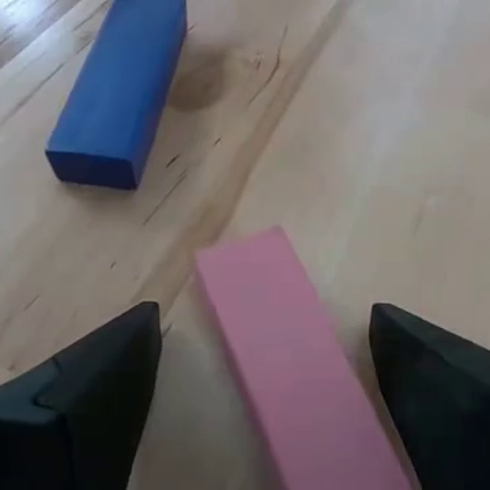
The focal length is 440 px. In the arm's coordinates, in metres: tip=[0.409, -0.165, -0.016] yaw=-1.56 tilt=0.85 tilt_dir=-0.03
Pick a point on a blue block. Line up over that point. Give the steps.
Blue block: at (100, 143)
Where the gripper would land: (269, 326)
Error right in the image ≈ -0.043 m
Error up in the image ≈ 0.040 m
Image right, in the arm's axes = (cos(yaw), sin(yaw)) = (cos(-1.56), sin(-1.56)) = (0.011, -1.000)
Image up, in the arm's axes = (-sin(yaw), cos(yaw)) = (1.000, 0.011)
Move = error right × image right + error up × image up = -0.043 × (0.011, -1.000) + 0.040 × (1.000, 0.011) = (0.040, 0.043) m
Goal = tip + move = (0.409, -0.165) + (0.040, 0.043) = (0.449, -0.122) m
Distance to move = √(0.040² + 0.043²) = 0.059 m
Lined up before the move (within 0.02 m)? 0.059 ≥ 0.02, so no
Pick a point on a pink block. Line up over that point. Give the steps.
Pink block: at (317, 423)
Where the gripper would land: (269, 326)
Error right in the image ≈ 0.008 m
Error up in the image ≈ -0.024 m
Image right, in the arm's axes = (cos(yaw), sin(yaw)) = (cos(-1.56), sin(-1.56)) = (0.011, -1.000)
Image up, in the arm's axes = (-sin(yaw), cos(yaw)) = (1.000, 0.011)
Move = error right × image right + error up × image up = 0.008 × (0.011, -1.000) + (-0.024) × (1.000, 0.011) = (-0.024, -0.008) m
Goal = tip + move = (0.409, -0.165) + (-0.024, -0.008) = (0.385, -0.173) m
Distance to move = √((-0.024)² + (-0.008)²) = 0.025 m
Lined up before the move (within 0.02 m)? 0.025 ≥ 0.02, so no
